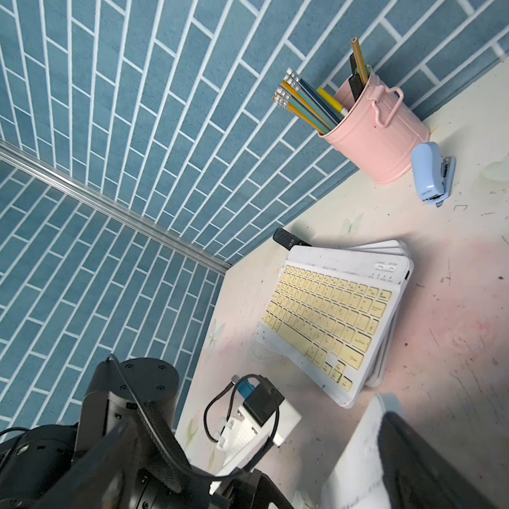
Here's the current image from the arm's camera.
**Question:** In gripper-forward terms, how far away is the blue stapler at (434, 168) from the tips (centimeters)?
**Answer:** Estimated 25.5 cm.

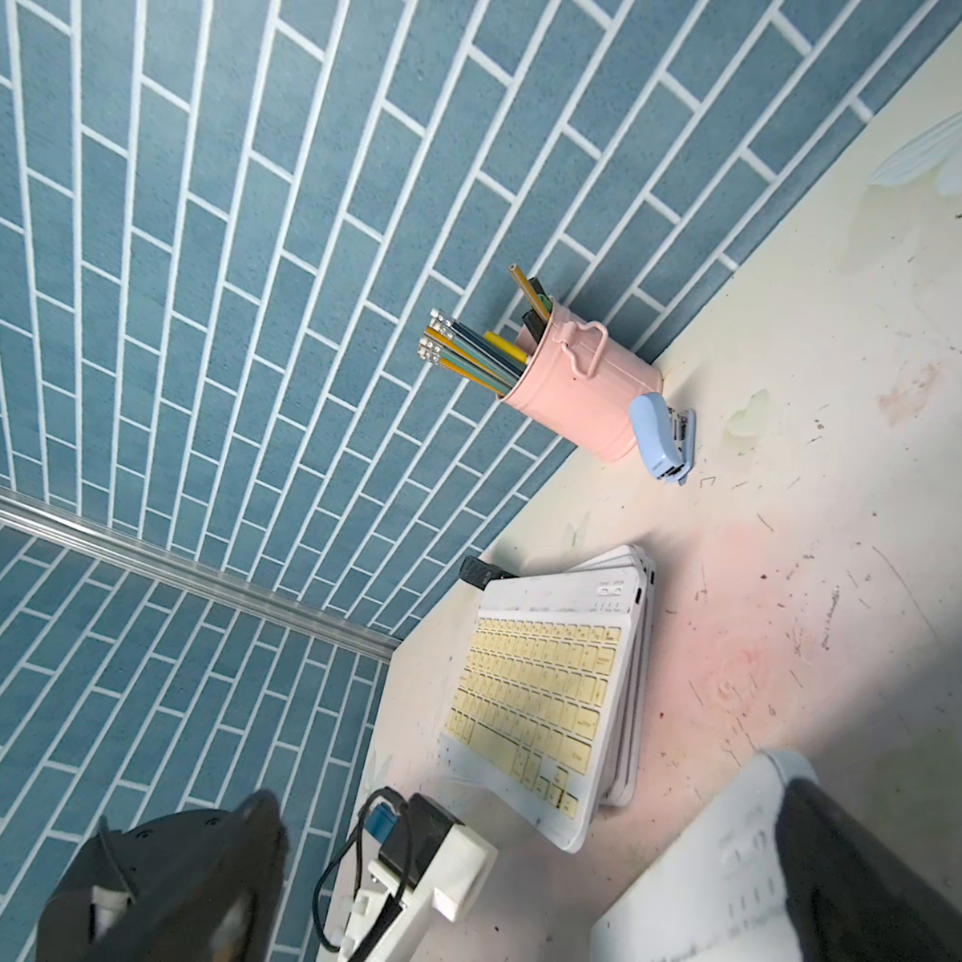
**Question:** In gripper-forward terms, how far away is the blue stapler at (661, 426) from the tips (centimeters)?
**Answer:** Estimated 30.0 cm.

